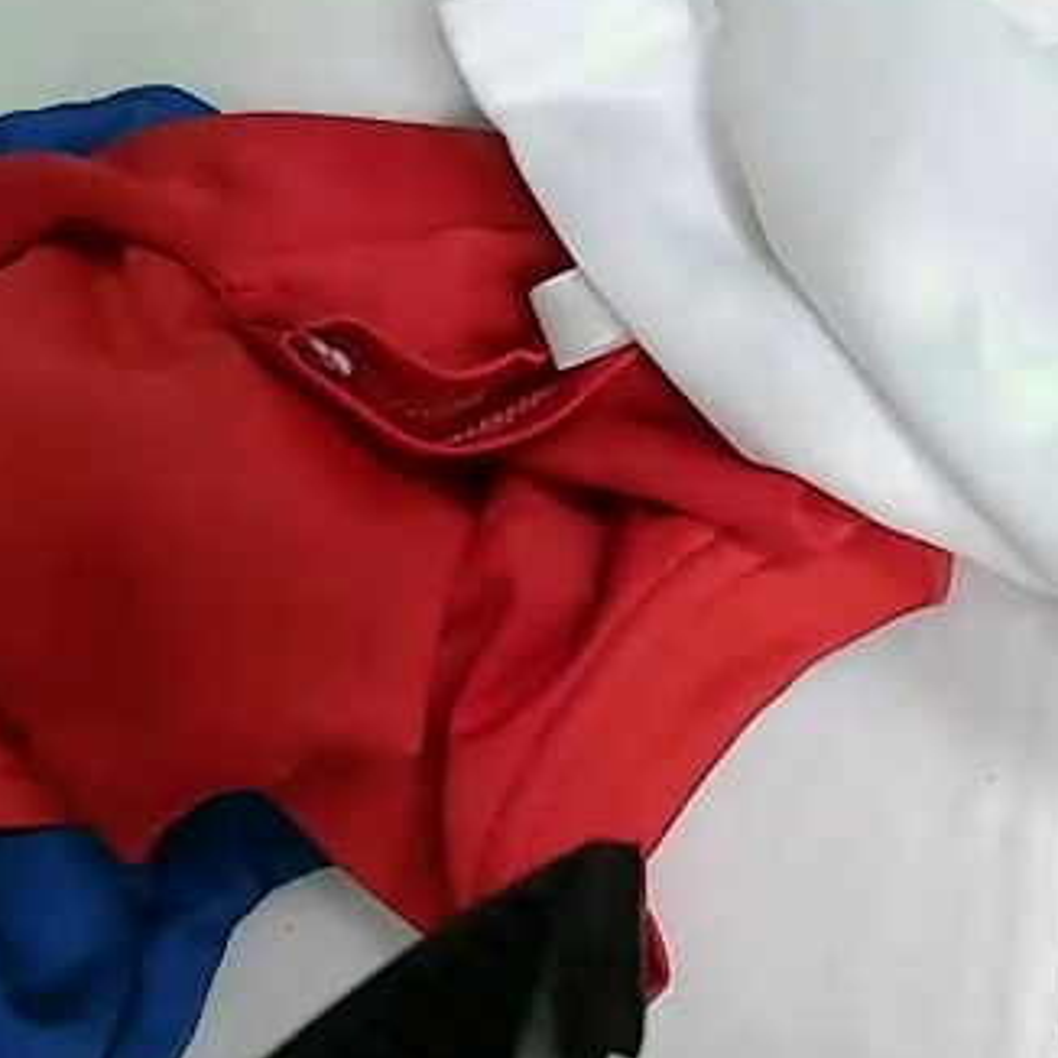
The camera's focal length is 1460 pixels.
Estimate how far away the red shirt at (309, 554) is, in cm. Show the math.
Physical size ~ 12.3 cm
Opposite edges: (275, 798), (369, 126)
Size in the image = sqrt((369 - 275)**2 + (798 - 126)**2) = 679 px
Distance = focal length * physical size / size in the image = 1460 * 12.3 / 679 = 26.4 cm
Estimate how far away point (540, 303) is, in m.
0.25
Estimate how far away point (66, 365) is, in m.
0.25
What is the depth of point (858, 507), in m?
0.25
